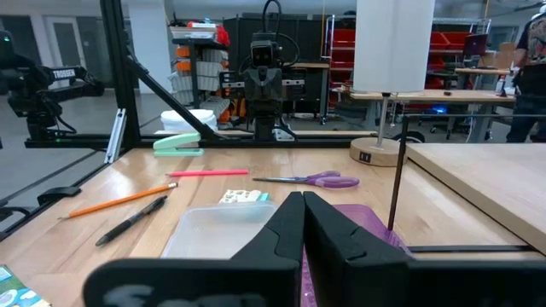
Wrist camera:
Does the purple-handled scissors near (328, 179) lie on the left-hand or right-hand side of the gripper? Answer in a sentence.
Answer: To line up with the purple-handled scissors near (328, 179), the gripper must shift right.
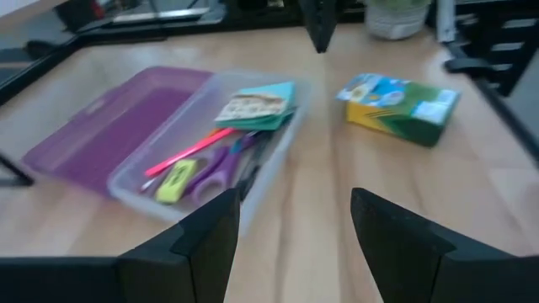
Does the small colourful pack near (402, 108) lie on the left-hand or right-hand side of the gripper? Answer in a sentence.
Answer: To line up with the small colourful pack near (402, 108), the gripper must shift right.
